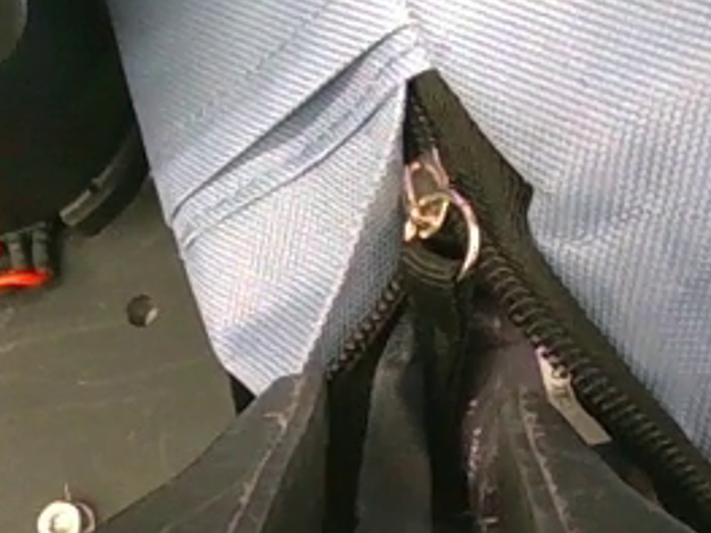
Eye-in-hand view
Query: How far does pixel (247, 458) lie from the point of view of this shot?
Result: ~11.5 centimeters.
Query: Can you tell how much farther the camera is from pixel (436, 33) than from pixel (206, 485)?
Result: ~4.7 centimeters.
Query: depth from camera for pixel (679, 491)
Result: ~14.1 centimeters.
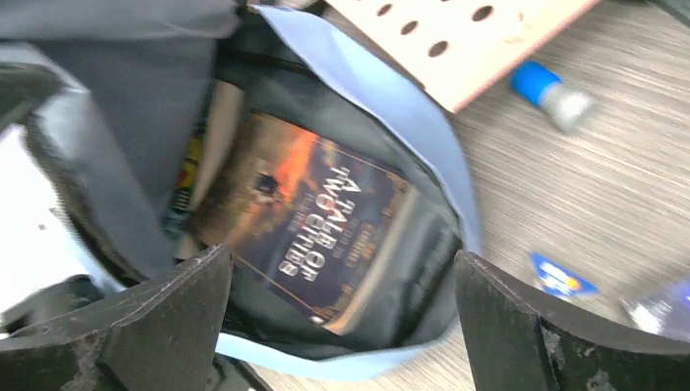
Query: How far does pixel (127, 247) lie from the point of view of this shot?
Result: ~24.3 centimeters.
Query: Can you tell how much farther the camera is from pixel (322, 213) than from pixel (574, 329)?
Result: ~29.8 centimeters.
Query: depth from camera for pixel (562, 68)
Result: ~36.0 centimeters.
